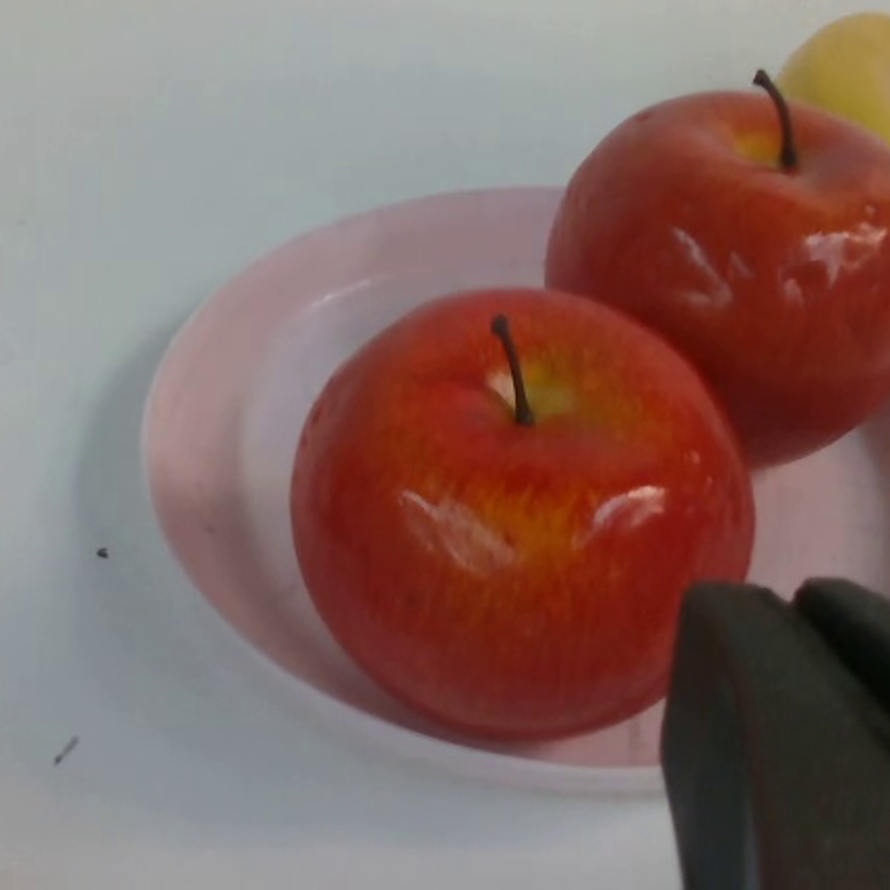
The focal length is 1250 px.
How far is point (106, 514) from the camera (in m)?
0.288
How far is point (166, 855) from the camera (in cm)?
22.4
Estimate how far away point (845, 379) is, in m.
0.238
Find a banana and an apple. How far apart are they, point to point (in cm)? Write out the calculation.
Banana: at (868, 67), depth: about 33.8 cm
Apple: at (518, 477), depth: about 18.8 cm
Difference in the image plane: about 15.8 cm
Depth difference = 33.8 - 18.8 = 15.0 cm
Total distance = sqrt(difference in the image plane^2 + depth difference^2) = sqrt(15.8^2 + 15.0^2) = 21.8 cm
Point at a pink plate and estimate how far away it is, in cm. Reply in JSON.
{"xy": [864, 512], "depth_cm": 27.1}
